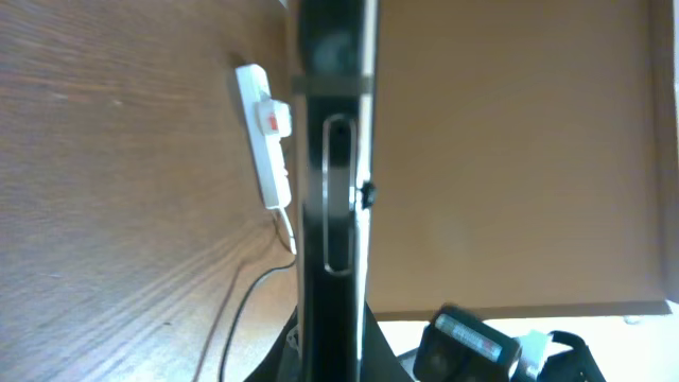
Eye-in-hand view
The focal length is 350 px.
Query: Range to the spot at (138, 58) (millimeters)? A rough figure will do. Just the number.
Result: 286
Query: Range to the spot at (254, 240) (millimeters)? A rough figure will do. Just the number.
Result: 452
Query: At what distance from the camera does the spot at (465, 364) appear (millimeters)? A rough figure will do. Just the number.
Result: 171
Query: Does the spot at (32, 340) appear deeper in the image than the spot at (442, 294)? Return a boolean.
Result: false
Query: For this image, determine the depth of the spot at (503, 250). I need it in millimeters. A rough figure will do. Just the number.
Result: 885
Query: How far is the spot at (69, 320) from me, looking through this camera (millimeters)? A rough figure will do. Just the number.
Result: 195
